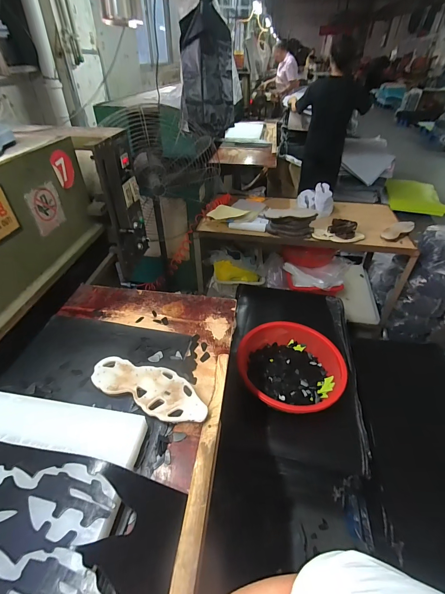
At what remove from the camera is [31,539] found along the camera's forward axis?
0.401m

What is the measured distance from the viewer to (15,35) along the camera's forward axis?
6.293ft

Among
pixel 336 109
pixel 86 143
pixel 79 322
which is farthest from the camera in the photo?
pixel 336 109

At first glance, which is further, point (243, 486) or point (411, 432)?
point (411, 432)

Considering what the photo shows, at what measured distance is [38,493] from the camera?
448mm

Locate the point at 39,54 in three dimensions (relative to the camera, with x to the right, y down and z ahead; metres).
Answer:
(-1.288, -1.709, 2.015)

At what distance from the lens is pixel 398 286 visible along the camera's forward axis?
164.4 cm

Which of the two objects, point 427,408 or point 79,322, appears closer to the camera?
point 79,322

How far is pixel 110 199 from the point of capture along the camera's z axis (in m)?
0.979

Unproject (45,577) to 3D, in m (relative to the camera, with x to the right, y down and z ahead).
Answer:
(-0.231, 0.366, 0.374)

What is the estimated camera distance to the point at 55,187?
2.577 feet

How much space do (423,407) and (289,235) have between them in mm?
1157

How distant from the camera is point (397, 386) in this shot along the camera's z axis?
1663 mm

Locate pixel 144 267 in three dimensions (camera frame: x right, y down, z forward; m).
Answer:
(-0.573, -0.217, 2.112)

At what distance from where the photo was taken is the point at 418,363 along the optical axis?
1559 millimetres

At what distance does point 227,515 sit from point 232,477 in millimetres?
135

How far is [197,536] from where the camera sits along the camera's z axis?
43.6 cm

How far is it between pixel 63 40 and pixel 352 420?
2.919 m

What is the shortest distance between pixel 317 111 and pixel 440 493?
2.625m

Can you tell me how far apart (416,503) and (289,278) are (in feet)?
4.484

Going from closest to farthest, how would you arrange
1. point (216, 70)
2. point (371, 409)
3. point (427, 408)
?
point (216, 70)
point (427, 408)
point (371, 409)

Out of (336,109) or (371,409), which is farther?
(336,109)

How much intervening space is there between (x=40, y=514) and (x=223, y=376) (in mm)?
390
